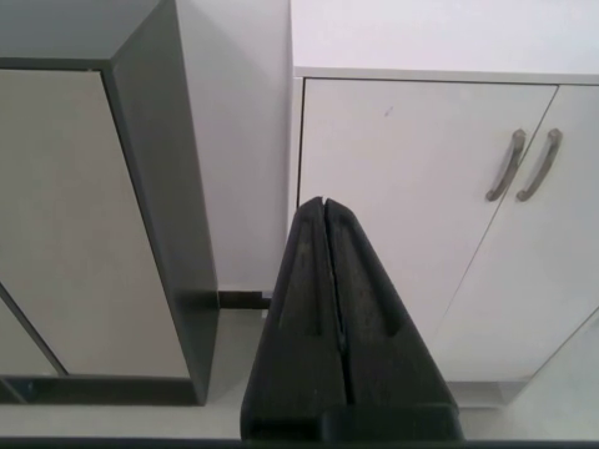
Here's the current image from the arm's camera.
Looking at this photo, what's the depth of pixel [243, 275] (cm)? Just the number.

90.1

Length of the straight line joining pixel [243, 275] and pixel [275, 156] (cm)? Just the number.

31.7

How far into the scene is pixel [321, 38], counting from the camera (cm)? Just the number.

38.8

Next, the distance between pixel [570, 409] and pixel [71, 201]. (Unit: cm) Just the number.

98.5

Looking at this photo, is pixel [275, 156] farther from the camera than pixel [419, 262]? Answer yes or no.

yes

How far into the scene is pixel [534, 289], counting from the camera (cm)? Just the number.

55.0

Which object has the greater depth, pixel [570, 409] or pixel [71, 201]?

pixel [570, 409]

What's the straight distance from pixel [534, 289] over to pixel [321, 38] (cm)? Just the number.

42.1

